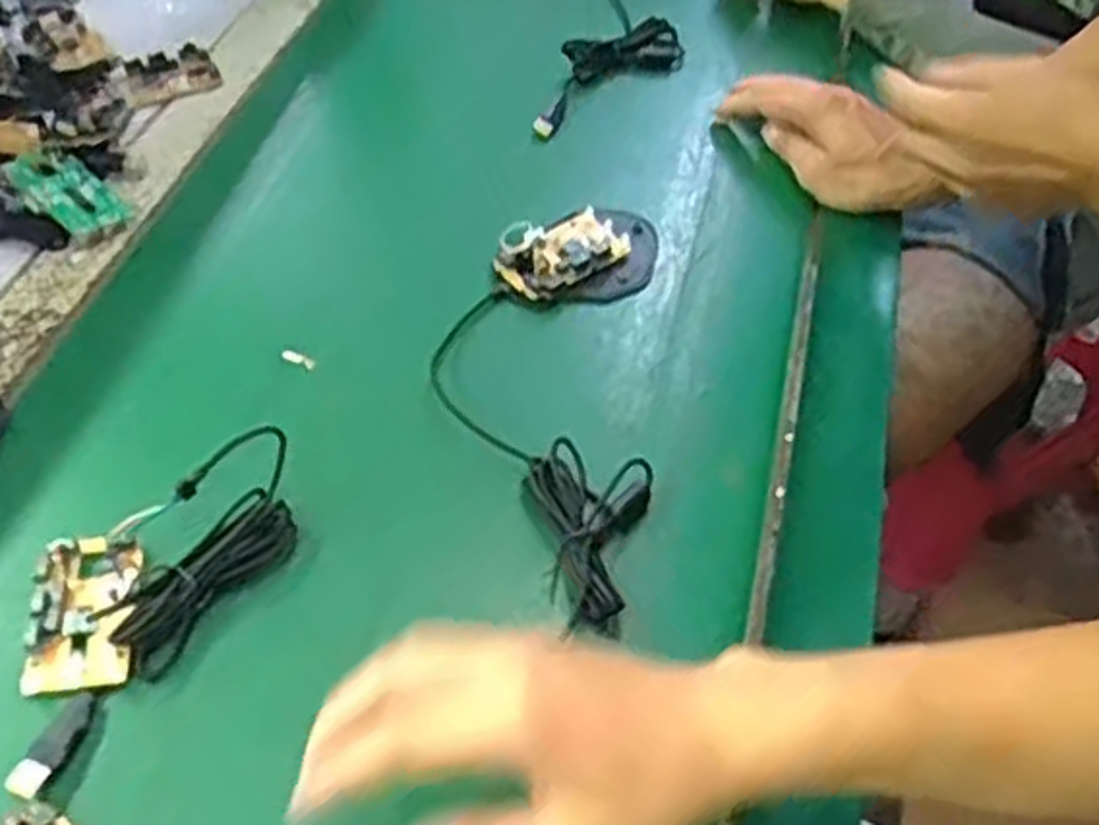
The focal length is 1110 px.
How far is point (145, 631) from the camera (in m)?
0.499
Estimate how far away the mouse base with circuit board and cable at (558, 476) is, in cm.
61.7
